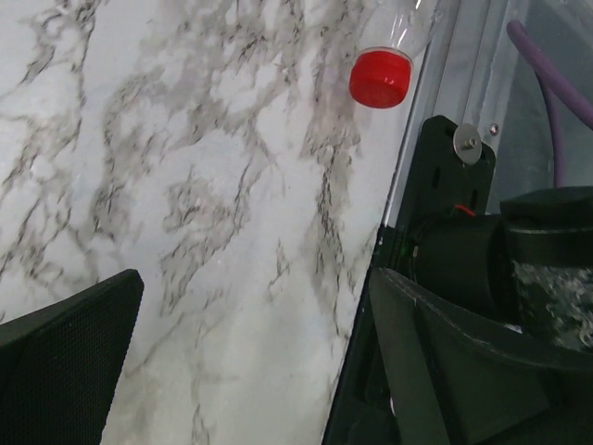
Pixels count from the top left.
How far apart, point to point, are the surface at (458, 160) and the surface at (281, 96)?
about 139 mm

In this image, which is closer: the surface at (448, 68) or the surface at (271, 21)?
the surface at (271, 21)

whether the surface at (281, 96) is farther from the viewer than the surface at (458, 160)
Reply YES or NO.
NO

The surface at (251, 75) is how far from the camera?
about 223 mm

